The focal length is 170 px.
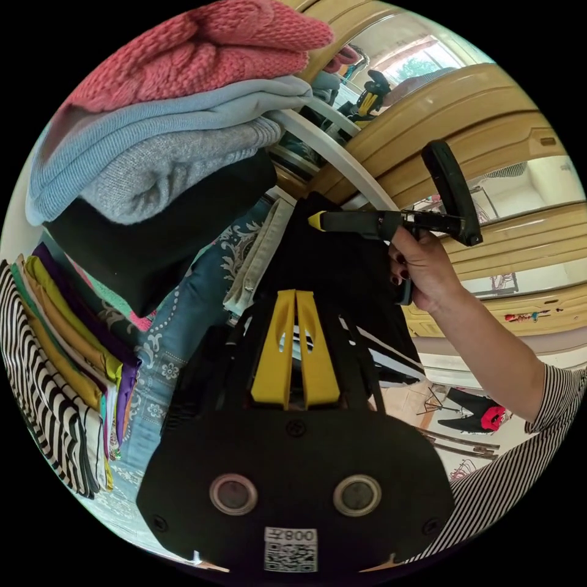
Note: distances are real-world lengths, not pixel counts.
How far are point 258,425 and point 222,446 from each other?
0.57 inches

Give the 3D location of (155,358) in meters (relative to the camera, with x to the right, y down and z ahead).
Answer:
(-0.329, 0.138, 0.307)

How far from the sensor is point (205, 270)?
363 millimetres

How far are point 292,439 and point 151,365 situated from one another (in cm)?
44.0

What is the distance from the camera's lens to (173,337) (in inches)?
13.01

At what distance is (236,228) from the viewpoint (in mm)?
387

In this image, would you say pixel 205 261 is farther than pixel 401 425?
Yes

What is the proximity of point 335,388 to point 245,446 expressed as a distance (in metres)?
0.041

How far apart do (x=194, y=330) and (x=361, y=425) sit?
15.79 inches

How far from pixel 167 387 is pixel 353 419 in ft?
1.516

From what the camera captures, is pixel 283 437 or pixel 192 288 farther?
pixel 192 288

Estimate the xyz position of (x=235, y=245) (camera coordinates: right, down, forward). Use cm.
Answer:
(-14.6, -13.0, 38.9)

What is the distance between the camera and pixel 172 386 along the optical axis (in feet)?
1.062

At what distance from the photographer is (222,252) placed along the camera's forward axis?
377 mm

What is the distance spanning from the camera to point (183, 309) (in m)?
0.342

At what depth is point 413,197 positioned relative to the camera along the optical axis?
0.268 metres

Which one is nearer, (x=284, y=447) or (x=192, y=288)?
(x=284, y=447)

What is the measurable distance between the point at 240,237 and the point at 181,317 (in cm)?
23.6

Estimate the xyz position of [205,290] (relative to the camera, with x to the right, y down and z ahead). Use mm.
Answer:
(-209, -22, 364)

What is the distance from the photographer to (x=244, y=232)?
0.395 metres

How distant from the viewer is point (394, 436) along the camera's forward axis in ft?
0.136
